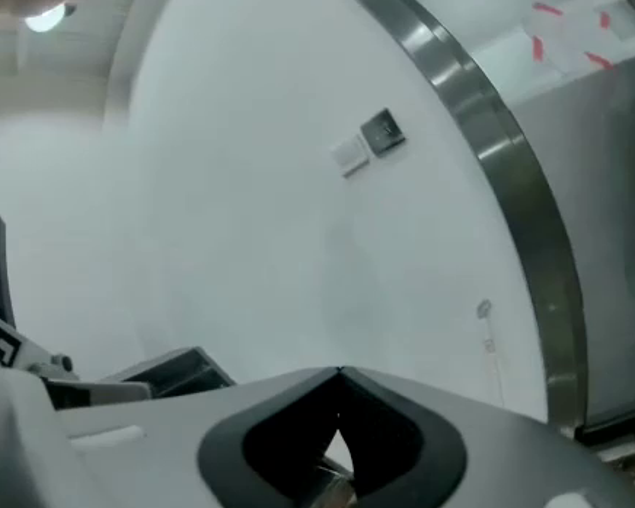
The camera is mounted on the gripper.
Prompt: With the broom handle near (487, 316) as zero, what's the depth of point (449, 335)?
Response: About 6.2 cm.

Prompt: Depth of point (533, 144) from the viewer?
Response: Around 32.6 cm.

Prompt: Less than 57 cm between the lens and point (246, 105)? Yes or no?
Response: no

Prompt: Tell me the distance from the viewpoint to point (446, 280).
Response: 46.5 cm.

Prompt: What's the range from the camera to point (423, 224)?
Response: Looks like 48.2 cm.

